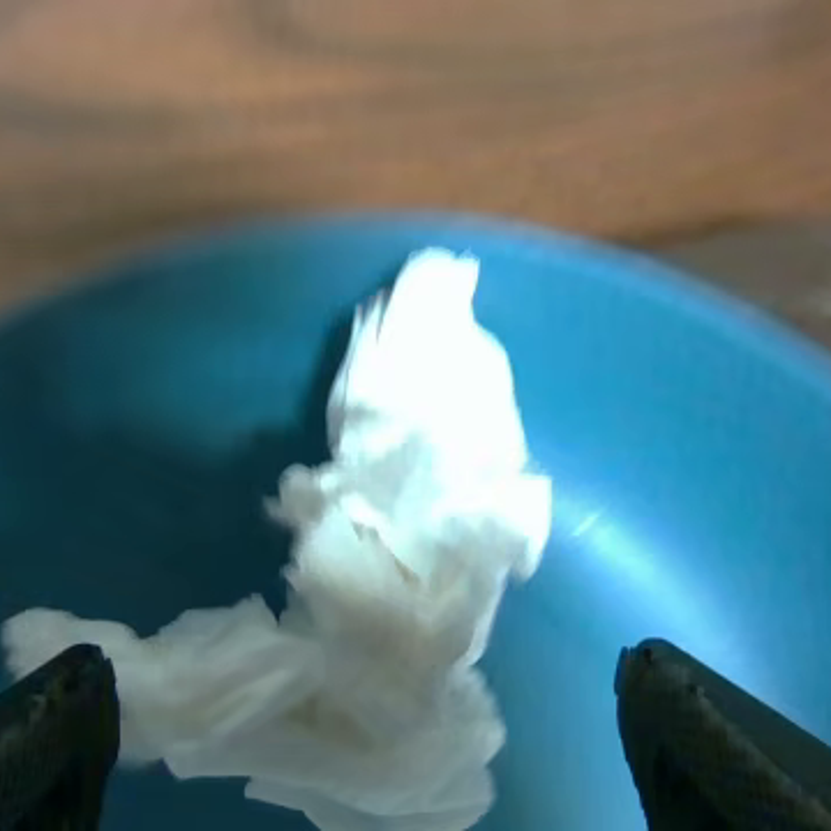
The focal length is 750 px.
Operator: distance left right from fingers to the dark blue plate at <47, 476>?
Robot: Left 4.8 centimeters.
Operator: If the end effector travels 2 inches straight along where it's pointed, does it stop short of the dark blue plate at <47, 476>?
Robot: No.
